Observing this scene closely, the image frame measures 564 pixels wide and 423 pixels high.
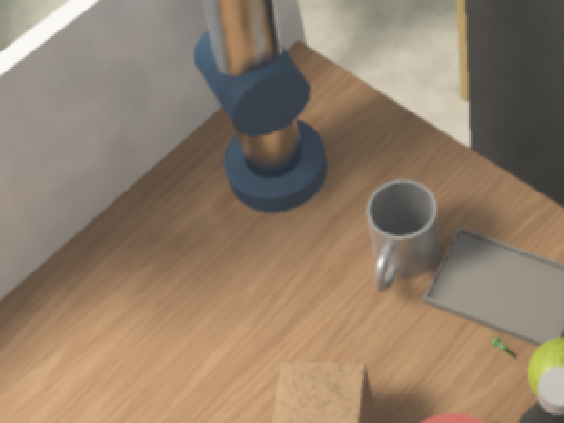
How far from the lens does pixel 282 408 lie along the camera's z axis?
39.72 inches

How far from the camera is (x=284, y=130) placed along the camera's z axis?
1.141 meters

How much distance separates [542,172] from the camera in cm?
182.3

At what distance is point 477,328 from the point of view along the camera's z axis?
1.103 m

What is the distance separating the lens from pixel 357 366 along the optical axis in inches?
40.09

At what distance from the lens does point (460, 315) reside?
3.637ft

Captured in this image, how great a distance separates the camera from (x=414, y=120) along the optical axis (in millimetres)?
1251

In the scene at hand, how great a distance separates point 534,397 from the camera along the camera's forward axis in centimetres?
105.5

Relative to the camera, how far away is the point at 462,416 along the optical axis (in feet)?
3.386
